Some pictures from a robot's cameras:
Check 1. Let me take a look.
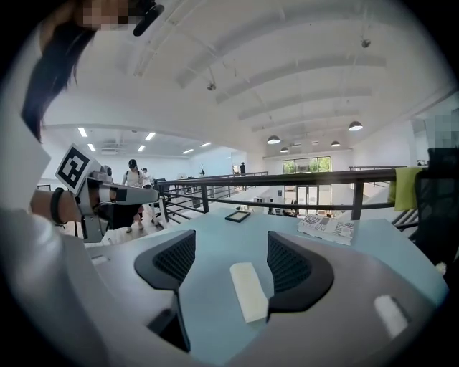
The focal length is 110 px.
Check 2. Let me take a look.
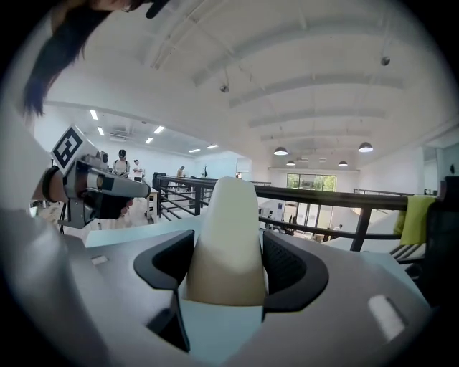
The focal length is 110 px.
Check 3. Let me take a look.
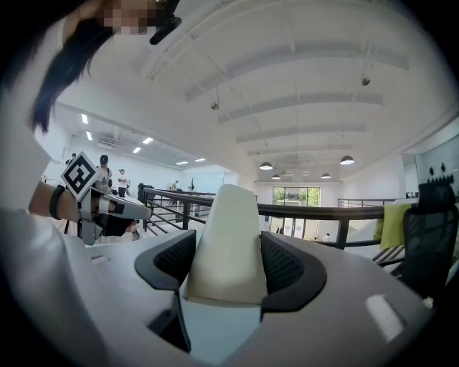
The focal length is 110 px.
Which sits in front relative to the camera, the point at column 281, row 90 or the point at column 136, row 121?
The point at column 136, row 121.
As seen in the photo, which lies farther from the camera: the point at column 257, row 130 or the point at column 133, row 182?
The point at column 133, row 182, it's more distant.
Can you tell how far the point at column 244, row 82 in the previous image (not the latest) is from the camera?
Somewhere near 2.41 m.
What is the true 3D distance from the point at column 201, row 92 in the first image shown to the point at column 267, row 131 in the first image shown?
Somewhere around 4.11 m.
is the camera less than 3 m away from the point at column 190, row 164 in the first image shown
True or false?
false
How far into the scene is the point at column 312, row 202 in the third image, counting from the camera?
Looks like 5.27 m.
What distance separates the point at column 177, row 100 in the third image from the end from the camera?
Somewhere near 2.36 m.
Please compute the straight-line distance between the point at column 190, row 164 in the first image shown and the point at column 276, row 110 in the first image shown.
Approximately 5.47 m.
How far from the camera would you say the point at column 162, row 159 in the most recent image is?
I'd say 5.82 m.
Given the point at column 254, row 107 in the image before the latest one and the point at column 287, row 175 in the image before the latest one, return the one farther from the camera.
The farther one is the point at column 287, row 175 in the image before the latest one.
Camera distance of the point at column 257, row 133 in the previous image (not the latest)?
Roughly 5.12 m.
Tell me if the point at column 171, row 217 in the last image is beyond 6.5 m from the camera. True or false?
false
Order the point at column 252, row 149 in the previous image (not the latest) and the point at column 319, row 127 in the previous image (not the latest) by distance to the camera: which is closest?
The point at column 319, row 127 in the previous image (not the latest) is closer.
